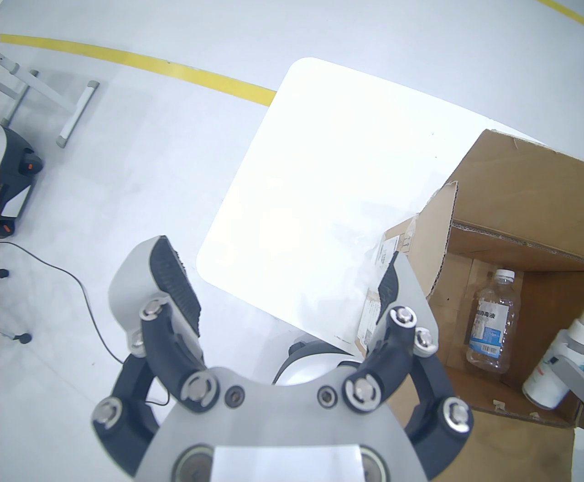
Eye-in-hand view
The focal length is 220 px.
**Question:** In three-dimensional space, how far apart are the spot at (301, 354) and the spot at (385, 71)? I need it in inches.
**Answer:** 57.2

**Question:** Say how far the spot at (445, 107) is from the spot at (263, 49). I need it in inches.
**Answer:** 47.0

**Question:** Please report the distance between the lens and the spot at (445, 107). I need it in inches.
**Answer:** 18.3

**Question:** how far the spot at (93, 146) from the spot at (378, 153)
I need it in inches.
**Answer:** 63.3

